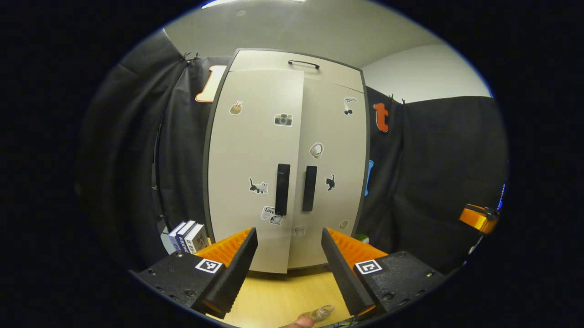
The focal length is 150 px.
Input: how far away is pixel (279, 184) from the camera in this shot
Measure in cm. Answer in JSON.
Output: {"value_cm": 32.5}
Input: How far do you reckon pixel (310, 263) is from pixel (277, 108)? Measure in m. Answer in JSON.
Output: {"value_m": 0.602}
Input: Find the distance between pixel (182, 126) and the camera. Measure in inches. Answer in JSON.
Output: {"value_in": 23.5}
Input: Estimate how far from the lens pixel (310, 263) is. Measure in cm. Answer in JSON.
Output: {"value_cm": 43.4}
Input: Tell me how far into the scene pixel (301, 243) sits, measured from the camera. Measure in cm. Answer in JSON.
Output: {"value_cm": 40.7}
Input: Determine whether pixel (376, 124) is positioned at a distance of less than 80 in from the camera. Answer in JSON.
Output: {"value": true}
